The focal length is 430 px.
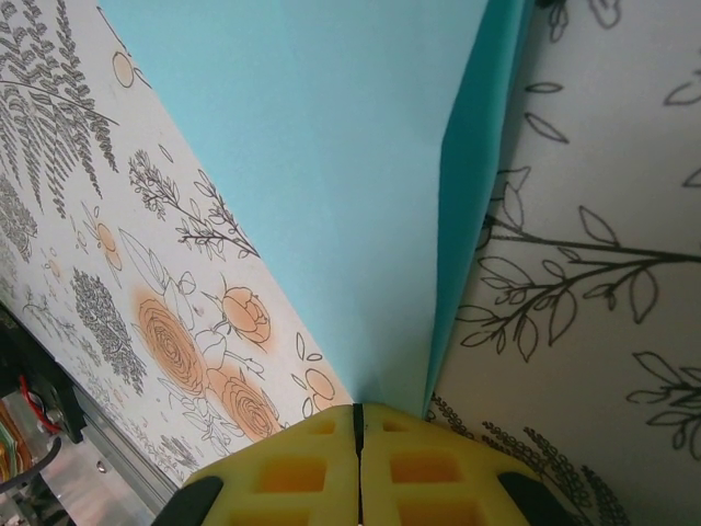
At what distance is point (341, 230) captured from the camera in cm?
7.4

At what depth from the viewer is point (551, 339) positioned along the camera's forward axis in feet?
0.198

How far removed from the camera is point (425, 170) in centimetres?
6.0

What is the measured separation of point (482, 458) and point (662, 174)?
4.8 cm

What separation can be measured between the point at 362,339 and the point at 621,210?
0.049 metres

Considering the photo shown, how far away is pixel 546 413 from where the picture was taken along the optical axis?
0.066m

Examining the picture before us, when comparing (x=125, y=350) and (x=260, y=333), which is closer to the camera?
(x=260, y=333)

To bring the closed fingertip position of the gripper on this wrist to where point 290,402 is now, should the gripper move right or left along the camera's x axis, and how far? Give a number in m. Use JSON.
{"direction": "left", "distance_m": 0.018}

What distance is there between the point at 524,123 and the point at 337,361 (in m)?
0.060

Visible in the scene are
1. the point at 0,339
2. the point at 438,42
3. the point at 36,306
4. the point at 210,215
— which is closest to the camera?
the point at 438,42

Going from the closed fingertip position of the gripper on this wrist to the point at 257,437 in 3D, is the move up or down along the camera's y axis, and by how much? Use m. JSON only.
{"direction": "down", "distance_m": 0.020}

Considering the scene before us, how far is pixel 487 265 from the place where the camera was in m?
0.062

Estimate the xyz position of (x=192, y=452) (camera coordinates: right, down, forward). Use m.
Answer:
(-0.069, 0.081, 0.182)

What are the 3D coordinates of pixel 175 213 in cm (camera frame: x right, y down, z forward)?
(-4.6, -1.3, 11.1)

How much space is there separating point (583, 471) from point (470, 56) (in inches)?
2.47

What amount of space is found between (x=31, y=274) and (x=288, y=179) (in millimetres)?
235

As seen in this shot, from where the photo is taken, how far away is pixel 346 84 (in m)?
0.062

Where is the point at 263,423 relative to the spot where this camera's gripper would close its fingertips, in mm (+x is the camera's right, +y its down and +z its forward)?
(-28, 13, 34)

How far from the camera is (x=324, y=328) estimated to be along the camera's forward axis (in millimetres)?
89

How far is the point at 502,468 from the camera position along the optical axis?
6.4 cm

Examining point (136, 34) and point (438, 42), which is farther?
point (136, 34)

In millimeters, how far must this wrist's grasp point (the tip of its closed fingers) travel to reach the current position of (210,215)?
59

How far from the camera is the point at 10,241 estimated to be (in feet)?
0.784

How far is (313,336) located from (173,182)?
0.053 m

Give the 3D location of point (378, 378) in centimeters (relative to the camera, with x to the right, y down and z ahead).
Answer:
(0.5, 2.3, 8.5)

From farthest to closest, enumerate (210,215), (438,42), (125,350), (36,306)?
(36,306) → (125,350) → (210,215) → (438,42)

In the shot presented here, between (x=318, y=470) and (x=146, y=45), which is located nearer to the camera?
(x=318, y=470)
